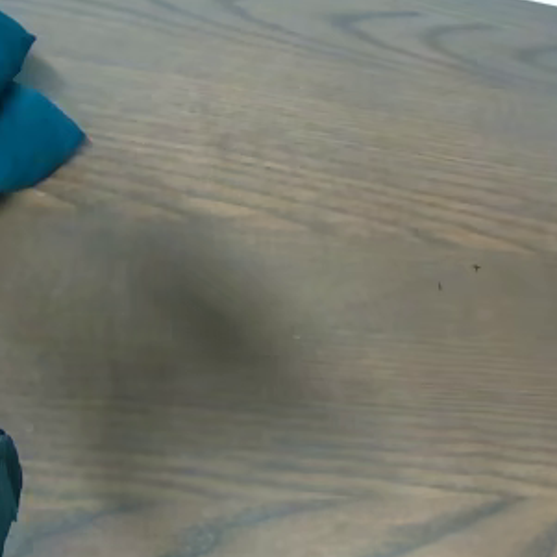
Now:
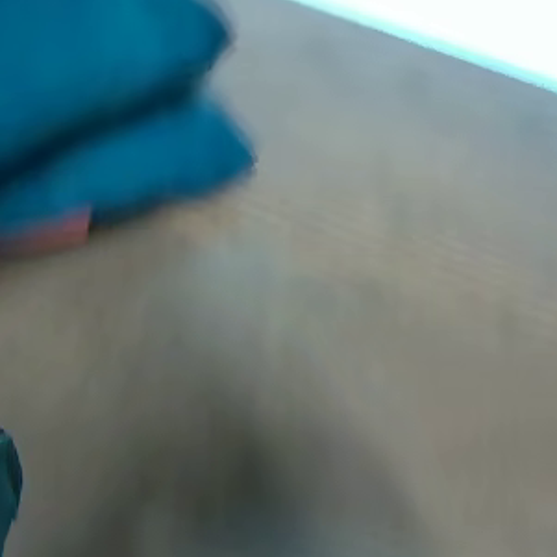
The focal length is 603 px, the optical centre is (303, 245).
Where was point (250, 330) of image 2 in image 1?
[107, 283]
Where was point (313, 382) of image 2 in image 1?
[162, 314]
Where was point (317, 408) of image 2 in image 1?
[167, 333]
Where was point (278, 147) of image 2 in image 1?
[111, 104]
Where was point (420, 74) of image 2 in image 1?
out of view
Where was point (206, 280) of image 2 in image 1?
[63, 249]
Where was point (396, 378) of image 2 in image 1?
[230, 295]
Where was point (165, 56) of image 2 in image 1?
out of view
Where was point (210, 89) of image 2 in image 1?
[38, 56]
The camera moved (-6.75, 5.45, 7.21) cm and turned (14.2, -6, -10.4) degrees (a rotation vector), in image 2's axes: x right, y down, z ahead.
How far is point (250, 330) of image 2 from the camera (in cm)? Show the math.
Match in image 1: (107, 283)
Lens distortion: small
With the camera's turn undone = (107, 283) rotated by (-14.2, 6, 10.4) degrees = (151, 403)
Shift in x = 151 - 250 = -99 px
Pixels from centre = 151 - 303 = -152 px
Depth = (focal length · move right - pixels from centre · move ahead) / shift = (603 · (-6.75) - (-152) · 7.21) / (-99) = (-4070.25 - (-1095.92)) / (-99) = -2974.33 / (-99) = 30.0 cm
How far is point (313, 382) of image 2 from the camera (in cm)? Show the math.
Match in image 1: (162, 314)
Lens distortion: small
With the camera's turn undone = (162, 314) rotated by (-14.2, 6, 10.4) degrees = (197, 447)
Shift in x = 197 - 313 = -116 px
Pixels from centre = 197 - 303 = -106 px
Depth = (focal length · move right - pixels from centre · move ahead) / shift = (603 · (-6.75) - (-106) · 7.21) / (-116) = (-4070.25 - (-764.26)) / (-116) = -3305.99 / (-116) = 28.5 cm
